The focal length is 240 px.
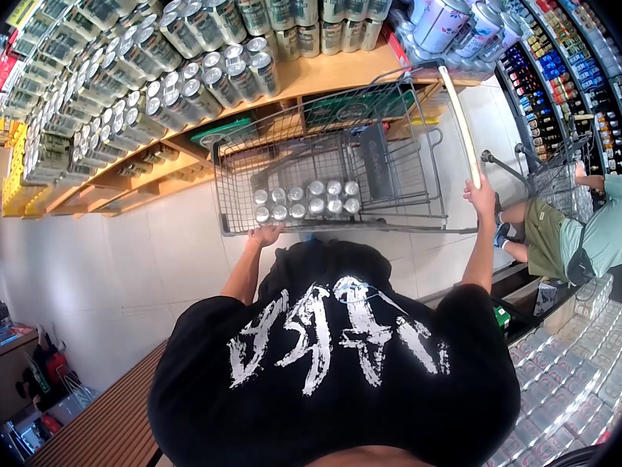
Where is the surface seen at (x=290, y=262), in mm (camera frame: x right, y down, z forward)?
(-51, 70, 580)

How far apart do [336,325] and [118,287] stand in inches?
78.10

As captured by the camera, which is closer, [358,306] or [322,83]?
[358,306]

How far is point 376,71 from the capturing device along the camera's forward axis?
64.0 centimetres

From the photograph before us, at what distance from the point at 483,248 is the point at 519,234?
1544mm

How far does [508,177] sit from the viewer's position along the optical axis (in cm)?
123.1

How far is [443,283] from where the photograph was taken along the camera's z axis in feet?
4.649

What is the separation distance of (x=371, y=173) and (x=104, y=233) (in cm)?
191.9

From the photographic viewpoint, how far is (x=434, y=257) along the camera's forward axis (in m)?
1.402

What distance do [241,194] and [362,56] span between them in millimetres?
728

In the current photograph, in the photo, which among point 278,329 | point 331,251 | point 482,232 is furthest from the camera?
point 331,251

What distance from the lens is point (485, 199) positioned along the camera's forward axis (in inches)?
17.79

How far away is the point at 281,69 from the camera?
24.67 inches

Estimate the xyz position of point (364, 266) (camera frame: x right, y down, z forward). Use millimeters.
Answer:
(135, 83, 585)

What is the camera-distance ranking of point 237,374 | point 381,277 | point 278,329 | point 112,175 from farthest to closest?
1. point 112,175
2. point 381,277
3. point 278,329
4. point 237,374

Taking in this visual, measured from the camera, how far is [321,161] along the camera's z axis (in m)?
1.013

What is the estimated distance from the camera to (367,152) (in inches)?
32.43

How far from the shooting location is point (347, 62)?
2.058 feet

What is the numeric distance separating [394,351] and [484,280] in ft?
0.984

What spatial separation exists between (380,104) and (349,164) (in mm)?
334

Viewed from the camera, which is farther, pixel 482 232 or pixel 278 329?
pixel 482 232

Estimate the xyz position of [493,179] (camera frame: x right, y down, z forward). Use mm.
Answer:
(1265, -372, 1264)
